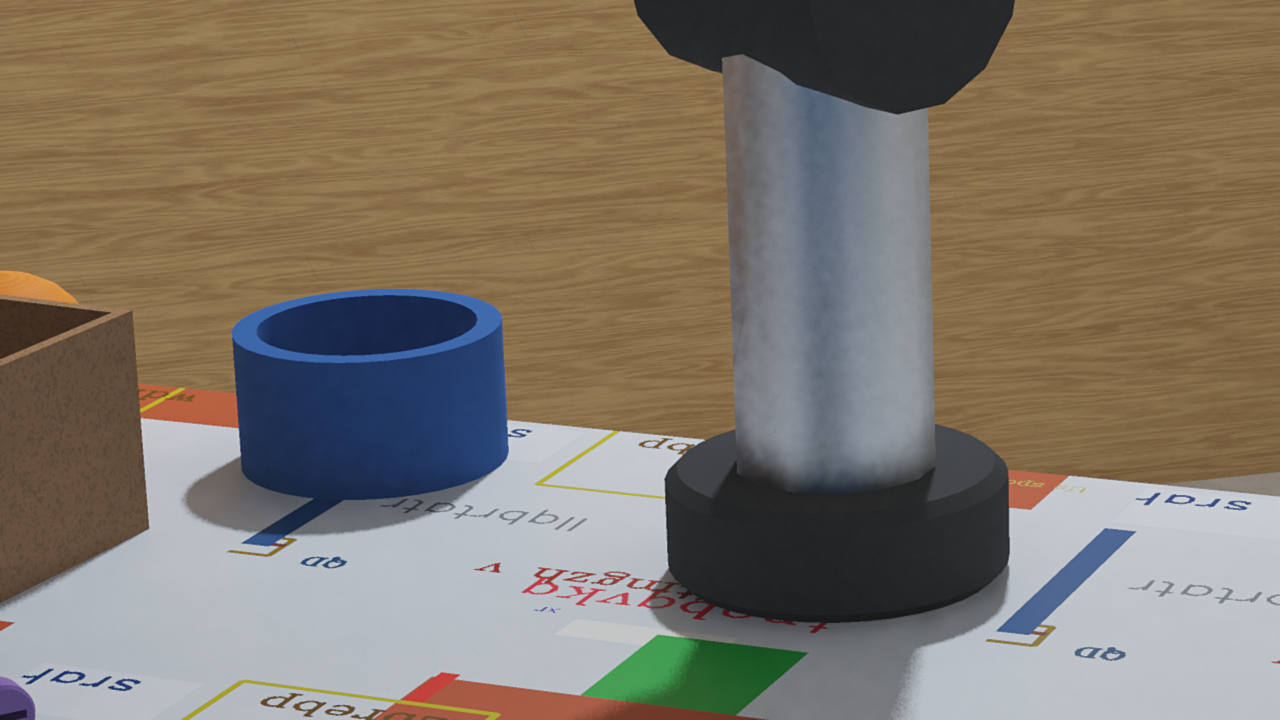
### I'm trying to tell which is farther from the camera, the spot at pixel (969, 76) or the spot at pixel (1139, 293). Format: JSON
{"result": "spot at pixel (1139, 293)"}

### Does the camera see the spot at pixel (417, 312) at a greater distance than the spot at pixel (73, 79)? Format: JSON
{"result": false}

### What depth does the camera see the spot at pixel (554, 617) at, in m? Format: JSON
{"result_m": 1.26}

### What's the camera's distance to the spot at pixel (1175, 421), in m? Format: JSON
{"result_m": 4.36}

